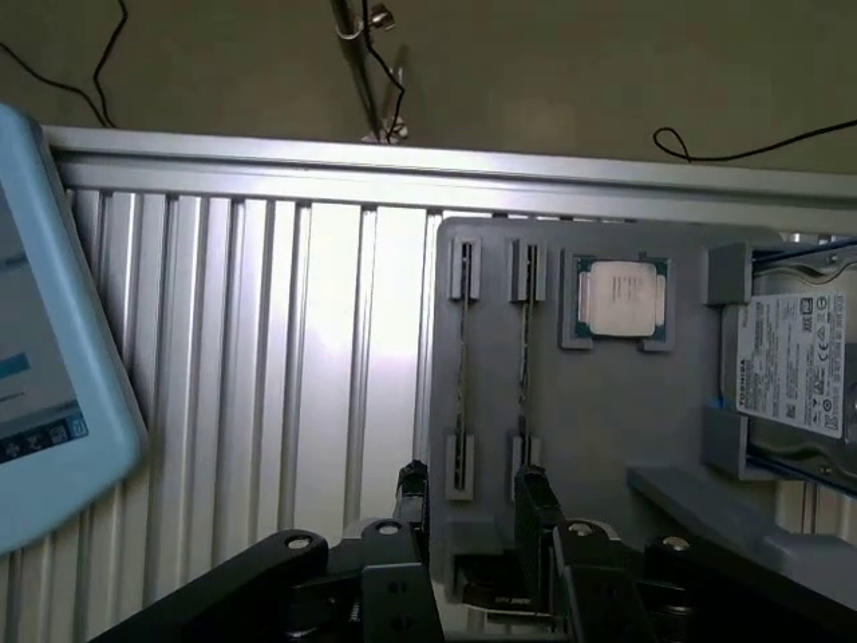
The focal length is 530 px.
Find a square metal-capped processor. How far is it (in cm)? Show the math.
Pixel: (620, 294)
Edges: (579, 297), (665, 299)
Size in the image = √((665 − 579)² + (299 − 297)²) = 86 px
Actual size ≈ 4.9 cm
Depth = focal length × actual size / size in the image = 530 × 4.9 / 86 = 30.2 cm
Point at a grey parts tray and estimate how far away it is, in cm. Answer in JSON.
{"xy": [613, 402], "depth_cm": 30.6}
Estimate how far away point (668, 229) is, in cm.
31.0
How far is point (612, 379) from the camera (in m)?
0.31
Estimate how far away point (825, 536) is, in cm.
18.1
